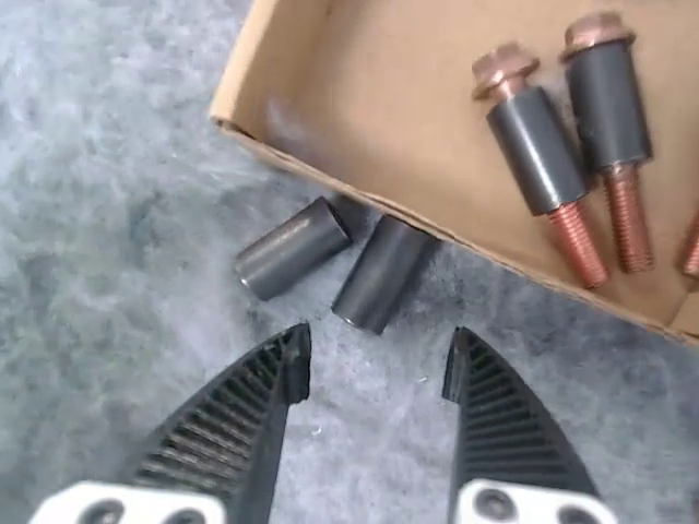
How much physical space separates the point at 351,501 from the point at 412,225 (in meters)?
0.096

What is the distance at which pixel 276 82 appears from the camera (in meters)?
0.151

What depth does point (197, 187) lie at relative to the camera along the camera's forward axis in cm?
17.1

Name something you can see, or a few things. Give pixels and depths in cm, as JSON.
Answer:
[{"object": "grey carpet", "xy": [99, 218], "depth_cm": 17.4}]

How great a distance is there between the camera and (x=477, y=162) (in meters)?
0.164

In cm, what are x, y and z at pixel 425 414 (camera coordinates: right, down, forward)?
(2.7, 5.2, 16.6)

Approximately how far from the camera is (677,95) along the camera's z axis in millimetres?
157

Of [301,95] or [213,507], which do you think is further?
[301,95]

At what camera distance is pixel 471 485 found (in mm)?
76

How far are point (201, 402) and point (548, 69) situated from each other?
0.476 ft

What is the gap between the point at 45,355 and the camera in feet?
0.580

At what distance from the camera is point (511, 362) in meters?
0.163

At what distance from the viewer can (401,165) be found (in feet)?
0.546

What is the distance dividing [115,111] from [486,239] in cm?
13.5

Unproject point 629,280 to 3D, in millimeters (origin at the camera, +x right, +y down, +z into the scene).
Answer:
(91, 7, 158)

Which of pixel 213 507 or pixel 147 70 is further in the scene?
pixel 147 70

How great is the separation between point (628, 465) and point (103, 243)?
0.189 m
